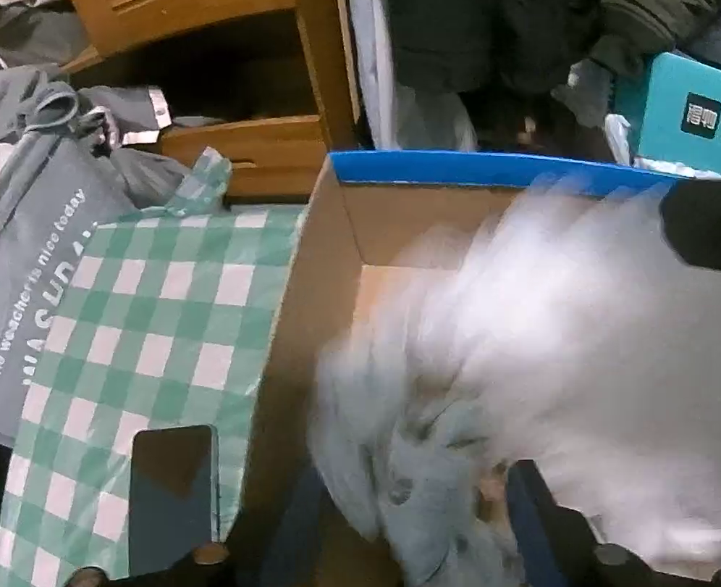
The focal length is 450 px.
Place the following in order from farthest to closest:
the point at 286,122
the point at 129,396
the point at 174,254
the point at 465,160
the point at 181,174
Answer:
the point at 181,174, the point at 286,122, the point at 174,254, the point at 129,396, the point at 465,160

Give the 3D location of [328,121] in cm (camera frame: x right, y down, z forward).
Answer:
(-5.9, -29.0, 70.9)

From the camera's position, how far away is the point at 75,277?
39.1 cm

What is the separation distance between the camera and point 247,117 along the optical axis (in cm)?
79.4

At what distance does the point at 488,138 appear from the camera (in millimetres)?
780

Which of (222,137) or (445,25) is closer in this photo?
(445,25)

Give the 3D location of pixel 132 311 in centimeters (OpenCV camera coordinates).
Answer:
(-20.8, 1.0, 36.6)

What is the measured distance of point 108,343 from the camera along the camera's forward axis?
1.158ft

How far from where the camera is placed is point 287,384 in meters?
0.204

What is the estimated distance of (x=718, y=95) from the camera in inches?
13.82

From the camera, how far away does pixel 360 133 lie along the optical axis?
742 millimetres

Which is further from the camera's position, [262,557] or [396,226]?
[396,226]

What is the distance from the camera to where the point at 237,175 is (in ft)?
2.758

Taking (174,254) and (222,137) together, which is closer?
(174,254)

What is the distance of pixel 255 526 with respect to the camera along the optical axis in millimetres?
84

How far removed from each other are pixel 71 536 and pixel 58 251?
0.947 ft

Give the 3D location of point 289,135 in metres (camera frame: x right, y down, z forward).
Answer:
(-0.127, -0.278, 0.739)

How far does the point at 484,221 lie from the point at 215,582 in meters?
0.255

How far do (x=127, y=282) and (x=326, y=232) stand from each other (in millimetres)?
237

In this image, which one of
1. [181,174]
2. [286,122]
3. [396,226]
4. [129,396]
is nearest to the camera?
[396,226]

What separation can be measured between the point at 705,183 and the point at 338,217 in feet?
0.749

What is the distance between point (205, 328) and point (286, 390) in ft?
0.561

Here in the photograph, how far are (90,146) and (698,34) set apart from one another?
95.0 cm
